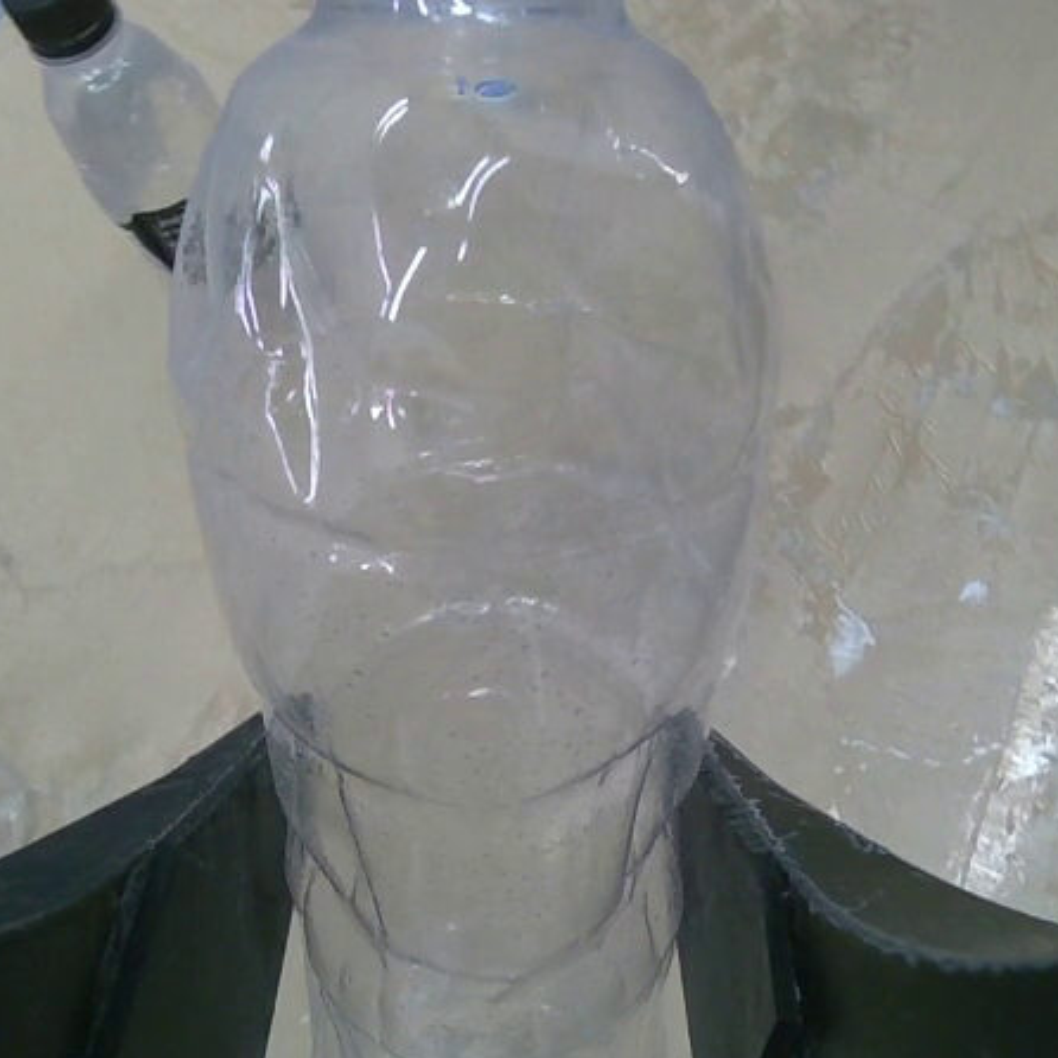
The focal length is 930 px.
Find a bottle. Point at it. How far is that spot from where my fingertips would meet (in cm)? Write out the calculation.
Where the fingertips would meet: at (485, 729), depth: about 14.8 cm
Bottle: at (134, 112), depth: about 31.0 cm
Ahead = object depth - fingertip depth = 31.0 - 14.8 = 16.2 cm
Right of the fingertips: about -12.8 cm
Down from the fingertips: about -18.1 cm
Distance = sqrt(ahead^2 + right^2 + down^2) = sqrt(16.2^2 + (-12.8)^2 + (-18.1)^2) = 27.5 cm
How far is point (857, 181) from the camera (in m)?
0.394
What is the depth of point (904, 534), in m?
0.334
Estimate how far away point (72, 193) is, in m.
0.466
